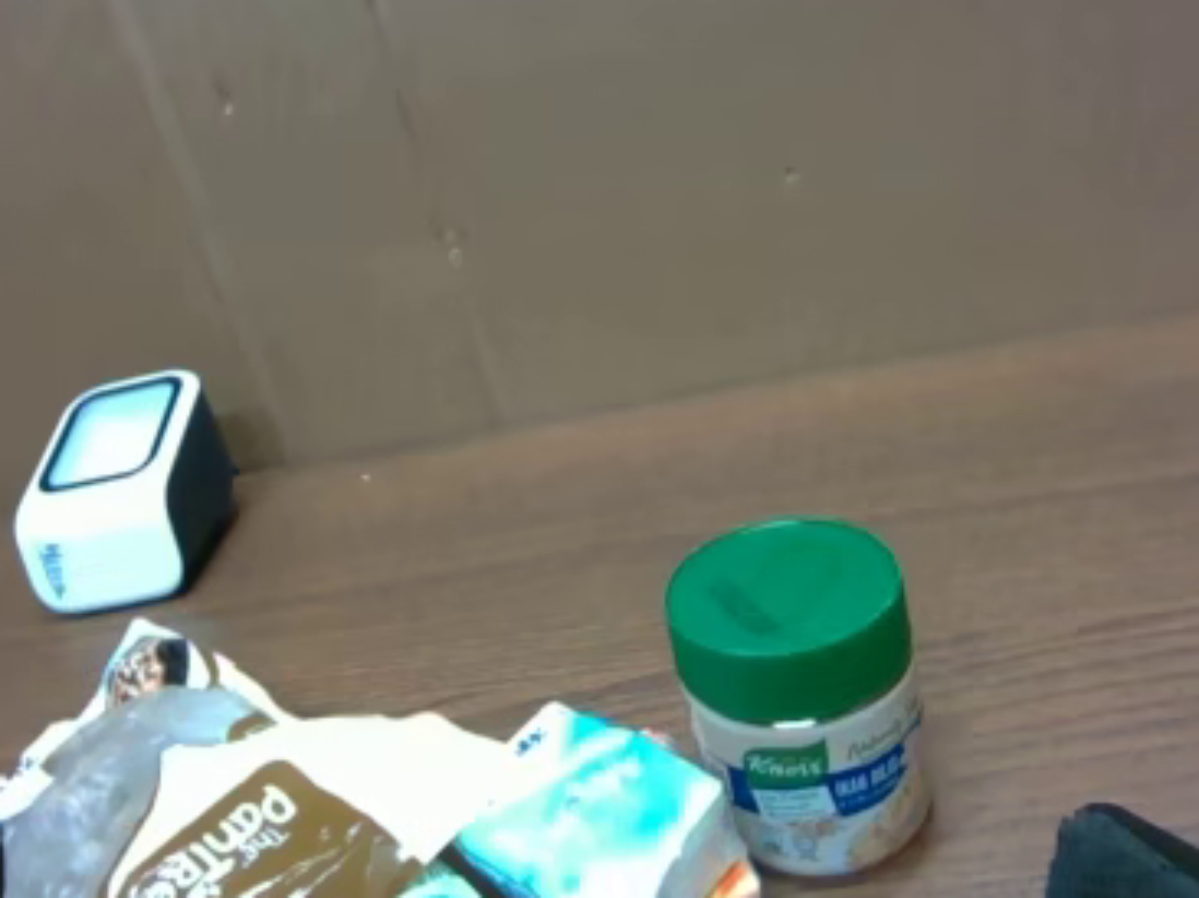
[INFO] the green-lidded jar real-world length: 0.100m
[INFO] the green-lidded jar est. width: 0.059m
